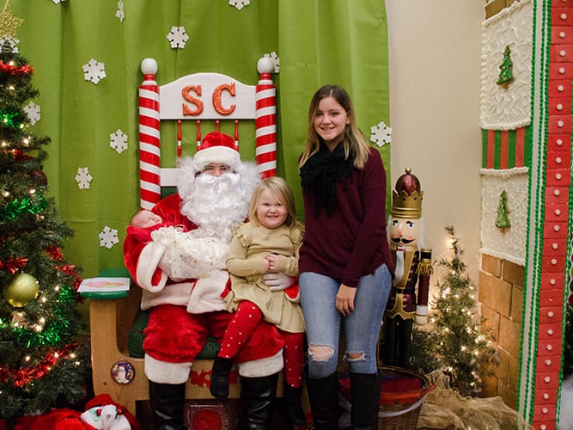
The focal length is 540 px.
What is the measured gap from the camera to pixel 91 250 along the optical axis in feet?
10.9

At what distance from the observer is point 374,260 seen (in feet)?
7.90

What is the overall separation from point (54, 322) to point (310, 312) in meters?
1.21

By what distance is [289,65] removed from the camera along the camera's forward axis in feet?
10.2

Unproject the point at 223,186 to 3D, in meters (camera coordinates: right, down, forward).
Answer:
(-0.34, -0.16, 2.96)

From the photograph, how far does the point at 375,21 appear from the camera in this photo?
3135 millimetres

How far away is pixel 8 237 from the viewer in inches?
95.2

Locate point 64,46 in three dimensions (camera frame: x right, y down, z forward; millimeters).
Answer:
(-1338, -1014, 3292)

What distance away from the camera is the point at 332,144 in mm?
2525

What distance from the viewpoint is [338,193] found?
244 cm

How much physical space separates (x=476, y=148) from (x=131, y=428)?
2.52m

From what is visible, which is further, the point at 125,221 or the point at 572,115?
the point at 125,221

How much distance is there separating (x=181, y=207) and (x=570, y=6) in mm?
2180

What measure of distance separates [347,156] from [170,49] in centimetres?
148

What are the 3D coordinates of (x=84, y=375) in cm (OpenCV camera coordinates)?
(-108, 86, 291)

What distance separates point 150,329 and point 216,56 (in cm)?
169

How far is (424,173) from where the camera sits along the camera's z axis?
3.42 meters

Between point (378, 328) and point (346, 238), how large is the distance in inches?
16.8

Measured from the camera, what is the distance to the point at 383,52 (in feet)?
10.3

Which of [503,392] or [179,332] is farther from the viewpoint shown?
[503,392]

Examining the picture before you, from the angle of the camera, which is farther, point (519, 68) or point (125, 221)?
point (125, 221)
